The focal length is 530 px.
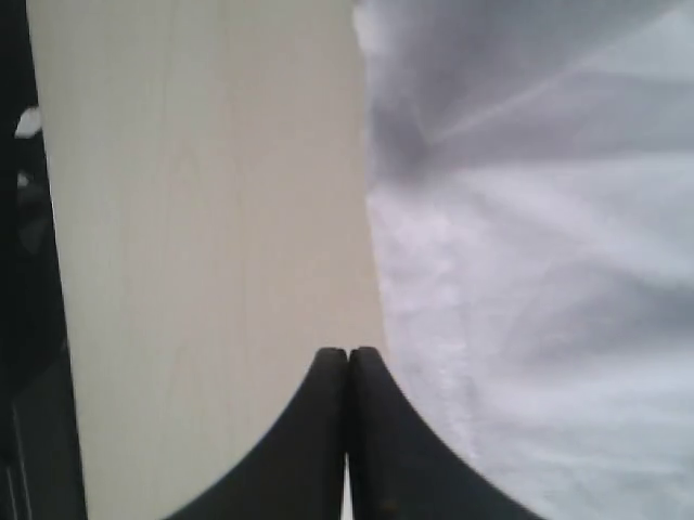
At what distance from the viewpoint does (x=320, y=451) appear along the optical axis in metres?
0.076

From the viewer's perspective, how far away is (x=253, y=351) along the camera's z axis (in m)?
0.184

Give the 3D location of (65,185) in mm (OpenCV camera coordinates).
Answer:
(-98, -19, 189)

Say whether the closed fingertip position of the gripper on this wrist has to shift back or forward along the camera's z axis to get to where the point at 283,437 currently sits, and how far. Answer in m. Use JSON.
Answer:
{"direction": "back", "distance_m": 0.040}

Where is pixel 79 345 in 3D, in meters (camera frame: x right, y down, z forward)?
(-0.103, 0.041, 0.210)

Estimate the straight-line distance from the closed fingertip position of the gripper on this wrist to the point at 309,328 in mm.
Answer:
56

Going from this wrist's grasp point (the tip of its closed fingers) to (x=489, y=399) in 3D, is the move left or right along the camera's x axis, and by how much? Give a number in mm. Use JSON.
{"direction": "right", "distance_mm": 44}

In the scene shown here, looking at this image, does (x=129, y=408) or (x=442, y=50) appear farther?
(x=129, y=408)

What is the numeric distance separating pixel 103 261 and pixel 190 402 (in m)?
0.061

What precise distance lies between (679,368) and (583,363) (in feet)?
0.074

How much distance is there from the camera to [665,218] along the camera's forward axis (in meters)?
0.130

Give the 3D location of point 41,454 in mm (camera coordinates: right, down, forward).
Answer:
(-126, 90, 224)

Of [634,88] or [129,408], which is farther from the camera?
[129,408]

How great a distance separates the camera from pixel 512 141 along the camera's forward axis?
0.136m

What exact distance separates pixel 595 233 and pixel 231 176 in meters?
0.105

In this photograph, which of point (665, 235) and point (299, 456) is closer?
point (299, 456)

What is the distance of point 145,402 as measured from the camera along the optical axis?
0.681 ft

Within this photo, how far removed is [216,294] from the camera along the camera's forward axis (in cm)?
18.2

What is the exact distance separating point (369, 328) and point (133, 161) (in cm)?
9.4

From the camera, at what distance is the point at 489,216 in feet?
0.471

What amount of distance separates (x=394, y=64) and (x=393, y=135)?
18mm

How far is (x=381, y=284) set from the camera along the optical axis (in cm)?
16.1

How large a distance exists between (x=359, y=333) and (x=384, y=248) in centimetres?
3.0

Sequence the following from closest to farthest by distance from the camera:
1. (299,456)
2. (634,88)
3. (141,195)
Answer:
1. (299,456)
2. (634,88)
3. (141,195)

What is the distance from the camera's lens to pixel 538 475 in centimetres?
16.3

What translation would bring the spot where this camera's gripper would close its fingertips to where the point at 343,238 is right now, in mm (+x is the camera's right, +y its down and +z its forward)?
(0, -32, 40)

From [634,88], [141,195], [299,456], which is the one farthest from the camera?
[141,195]
